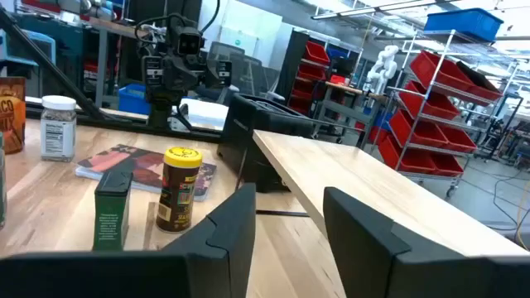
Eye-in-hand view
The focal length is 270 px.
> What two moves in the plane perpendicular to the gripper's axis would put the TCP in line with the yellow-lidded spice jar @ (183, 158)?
left by 11.6 centimeters; down by 7.1 centimeters
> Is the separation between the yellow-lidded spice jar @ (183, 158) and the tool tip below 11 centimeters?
no
